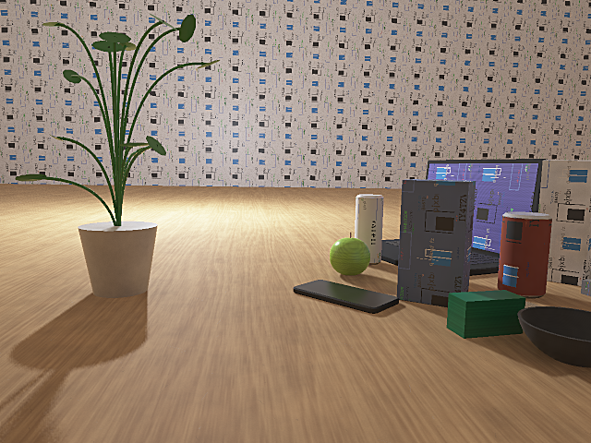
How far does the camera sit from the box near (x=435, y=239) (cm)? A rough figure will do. It's 60 centimeters away.
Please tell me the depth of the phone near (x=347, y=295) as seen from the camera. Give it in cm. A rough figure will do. That's 62 centimeters.
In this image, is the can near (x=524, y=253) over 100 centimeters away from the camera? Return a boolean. false
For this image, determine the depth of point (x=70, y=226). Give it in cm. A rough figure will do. Close to 130 centimeters.
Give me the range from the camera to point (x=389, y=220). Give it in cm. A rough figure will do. It's about 161 centimeters away.
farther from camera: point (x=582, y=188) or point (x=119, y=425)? That's point (x=582, y=188).
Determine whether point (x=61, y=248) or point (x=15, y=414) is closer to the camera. Point (x=15, y=414) is nearer.
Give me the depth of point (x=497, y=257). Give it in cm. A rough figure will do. Looks like 89 centimeters.
